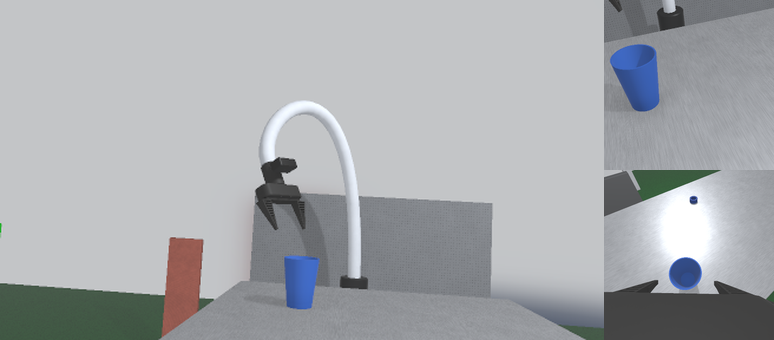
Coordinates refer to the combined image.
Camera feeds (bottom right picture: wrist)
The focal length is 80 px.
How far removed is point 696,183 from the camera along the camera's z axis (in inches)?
24.62

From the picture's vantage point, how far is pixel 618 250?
38.6 cm

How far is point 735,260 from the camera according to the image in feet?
1.110

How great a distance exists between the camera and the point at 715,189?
1.895 ft

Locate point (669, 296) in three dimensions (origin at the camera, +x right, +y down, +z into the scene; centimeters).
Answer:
(-1.2, 2.5, 5.0)

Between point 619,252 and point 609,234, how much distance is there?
0.138 meters

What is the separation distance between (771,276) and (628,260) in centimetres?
58.2

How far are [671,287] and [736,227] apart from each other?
1.382 feet

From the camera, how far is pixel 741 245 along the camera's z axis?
1.205 ft

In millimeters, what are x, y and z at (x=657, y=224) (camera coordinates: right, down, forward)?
(-169, -165, 448)

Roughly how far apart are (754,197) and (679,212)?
1.618 feet

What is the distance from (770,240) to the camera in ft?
1.219

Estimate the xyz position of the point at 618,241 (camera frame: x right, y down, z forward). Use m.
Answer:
(-0.347, -0.064, 0.408)

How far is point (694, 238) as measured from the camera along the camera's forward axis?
39.6 cm

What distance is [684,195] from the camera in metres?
0.560

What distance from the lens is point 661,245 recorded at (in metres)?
0.386
